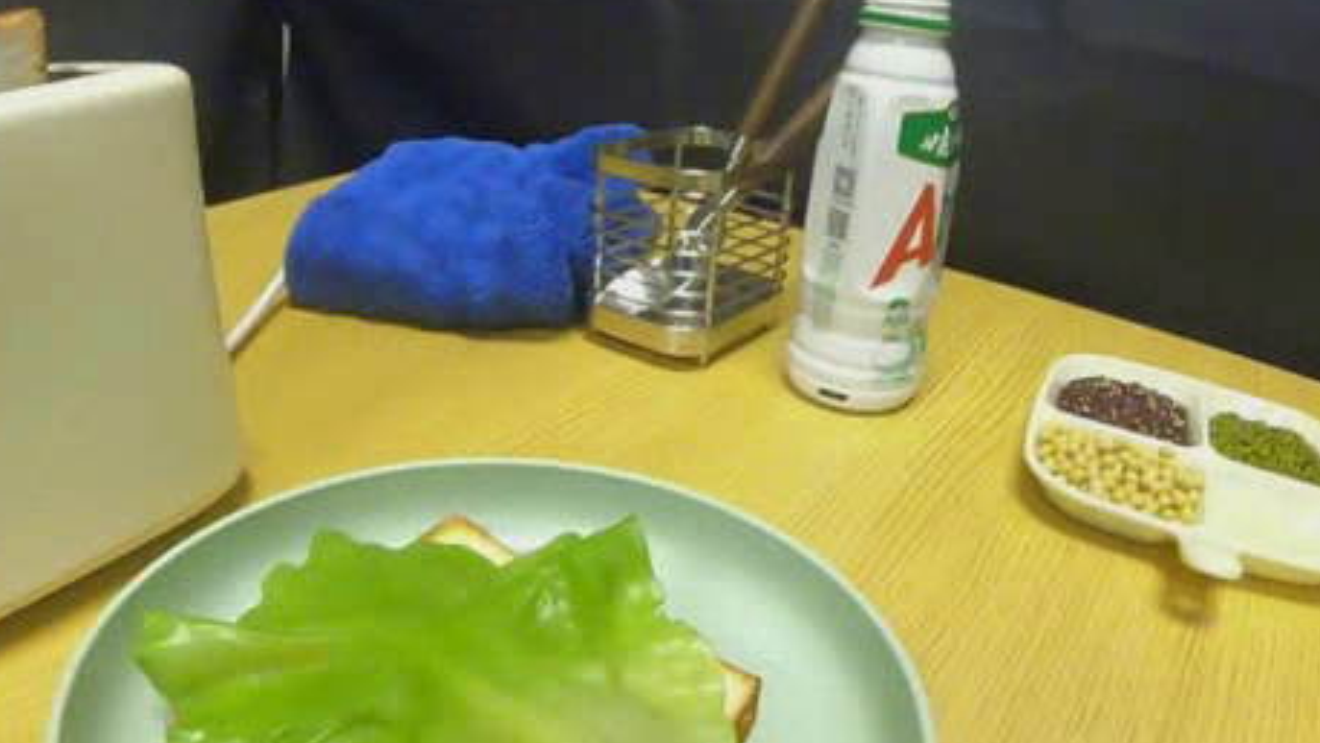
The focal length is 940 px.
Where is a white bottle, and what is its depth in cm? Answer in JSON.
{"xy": [874, 203], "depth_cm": 36.4}
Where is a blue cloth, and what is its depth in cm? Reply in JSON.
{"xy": [453, 231], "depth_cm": 47.2}
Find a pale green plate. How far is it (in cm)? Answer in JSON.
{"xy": [822, 649], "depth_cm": 24.3}
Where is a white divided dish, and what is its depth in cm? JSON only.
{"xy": [1209, 473], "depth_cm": 34.1}
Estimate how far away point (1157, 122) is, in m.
0.502
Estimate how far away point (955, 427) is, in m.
0.407
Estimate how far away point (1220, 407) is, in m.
0.405
